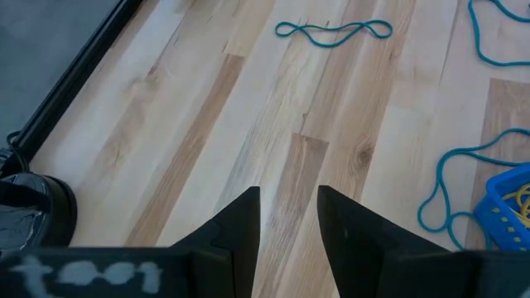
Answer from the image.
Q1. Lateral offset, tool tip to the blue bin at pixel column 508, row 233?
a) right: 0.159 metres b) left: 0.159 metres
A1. a)

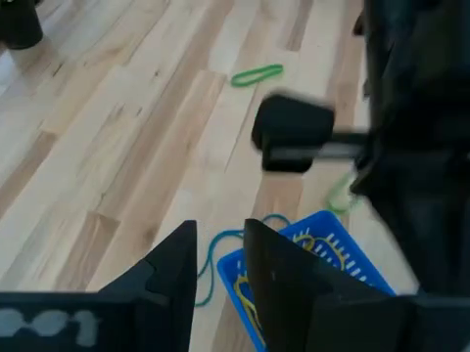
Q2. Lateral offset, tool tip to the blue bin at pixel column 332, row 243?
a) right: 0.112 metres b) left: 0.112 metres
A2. a)

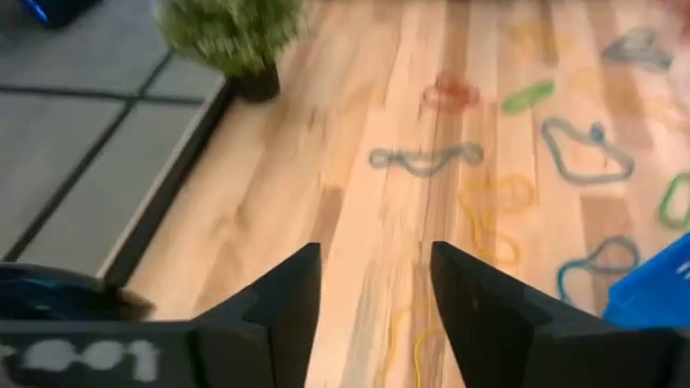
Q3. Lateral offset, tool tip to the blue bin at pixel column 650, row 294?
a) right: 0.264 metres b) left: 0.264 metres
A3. a)

